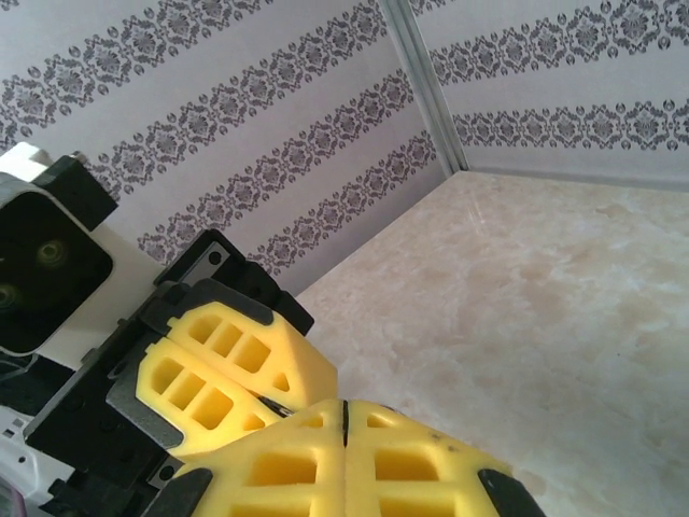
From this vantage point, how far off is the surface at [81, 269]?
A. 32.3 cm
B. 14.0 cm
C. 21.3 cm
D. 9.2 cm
B
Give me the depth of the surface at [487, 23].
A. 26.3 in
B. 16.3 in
A
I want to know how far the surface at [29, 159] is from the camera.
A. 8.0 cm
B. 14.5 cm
B
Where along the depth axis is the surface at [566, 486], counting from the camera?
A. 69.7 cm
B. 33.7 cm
B
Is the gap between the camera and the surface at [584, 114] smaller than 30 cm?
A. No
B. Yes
A
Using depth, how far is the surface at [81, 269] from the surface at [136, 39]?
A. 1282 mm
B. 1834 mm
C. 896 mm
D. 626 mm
D
